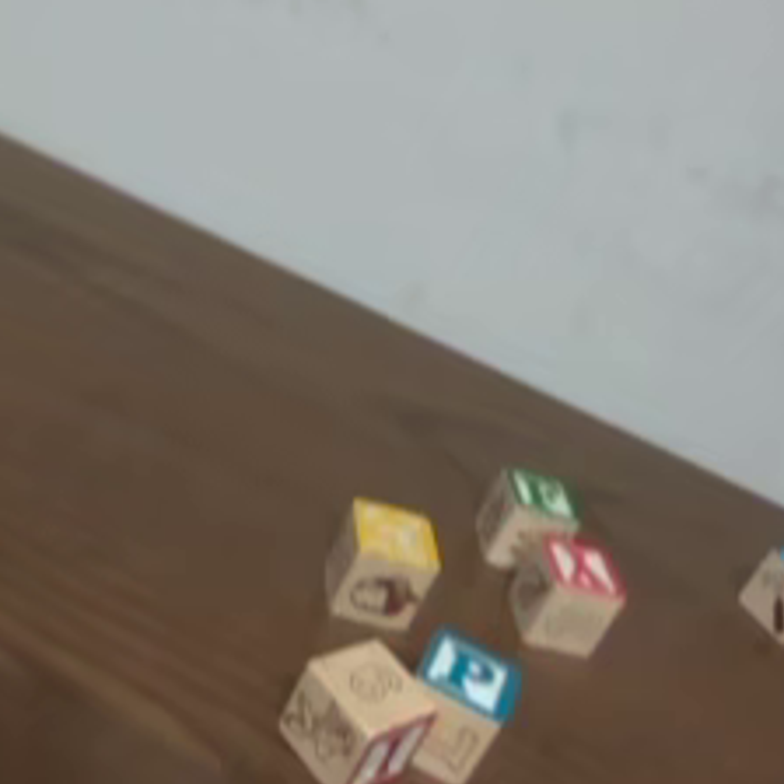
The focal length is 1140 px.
What's the grasp width for the pale yellow-faced cube at (383, 561), in centimetres? -> The physical width of the pale yellow-faced cube at (383, 561) comes out to 3.5 cm.
Give the depth of the pale yellow-faced cube at (383, 561) relative to the camera. (in centimetres) -> The z-distance from the camera to the pale yellow-faced cube at (383, 561) is 38.8 cm.
